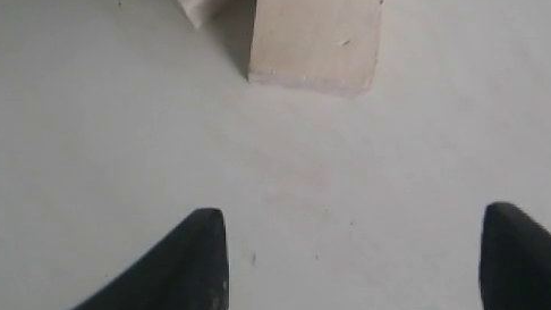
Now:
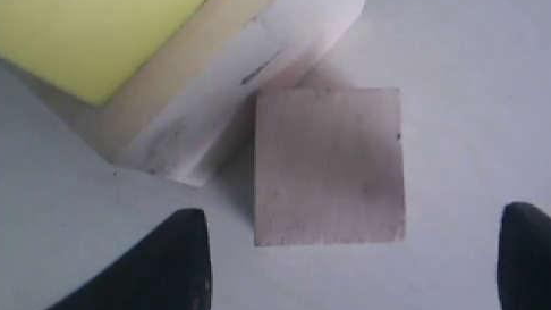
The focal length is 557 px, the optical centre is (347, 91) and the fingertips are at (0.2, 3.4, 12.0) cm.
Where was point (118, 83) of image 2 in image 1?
out of view
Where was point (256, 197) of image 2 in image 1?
[254, 31]
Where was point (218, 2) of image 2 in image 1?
out of view
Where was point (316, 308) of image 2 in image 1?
[285, 144]
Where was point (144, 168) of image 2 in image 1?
out of view
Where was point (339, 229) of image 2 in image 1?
[320, 70]
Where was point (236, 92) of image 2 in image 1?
out of view
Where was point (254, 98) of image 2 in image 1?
out of view
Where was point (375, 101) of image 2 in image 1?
out of view
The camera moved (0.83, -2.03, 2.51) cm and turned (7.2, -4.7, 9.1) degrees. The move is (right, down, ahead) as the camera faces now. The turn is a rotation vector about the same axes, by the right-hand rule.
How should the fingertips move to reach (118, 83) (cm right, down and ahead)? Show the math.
Match in image 1: out of view, so can't triangulate
Depth by eye ≈ 10.3 cm
Right of the camera = (x - centre x) · depth / focal length = (118 - 347) · 10.3 / 557 = -4.2 cm
Down from the camera = (y - centre y) · depth / focal length = (83 - 91) · 10.3 / 557 = -0.1 cm
Offset = (right, down, depth) - fingertips = (-4.2, -0.1, 10.3) - (0.2, 3.4, 12.0) = (-4.4, -3.5, -1.7) cm
Would closing now pinch that exact spot? no
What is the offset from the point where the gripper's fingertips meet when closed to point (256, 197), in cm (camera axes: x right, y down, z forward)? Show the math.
Match in image 1: (254, 31)
Lens distortion: small
With the camera's turn undone = (254, 31) rotated by (-7.2, 4.7, -9.1) degrees = (298, 113)
Disparity in y = 113 - 197 = -84 px
Pixels from centre = 113 - 91 = 22 px
Depth = (focal length · move down - pixels from centre · move ahead) / disparity = (557 · (-2.03) - 22 · 2.51) / (-84) = (-1130.71 - 55.22) / (-84) = -1185.93 / (-84) = 14.1 cm
Right of the camera = (x - centre x) · depth / focal length = (256 - 347) · 14.1 / 557 = -2.3 cm
Down from the camera = (y - centre y) · depth / focal length = (197 - 91) · 14.1 / 557 = 2.7 cm
Offset = (right, down, depth) - fingertips = (-2.3, 2.7, 14.1) - (0.2, 3.4, 12.0) = (-2.5, -0.7, 2.1) cm
Would closing now pinch that exact spot? no
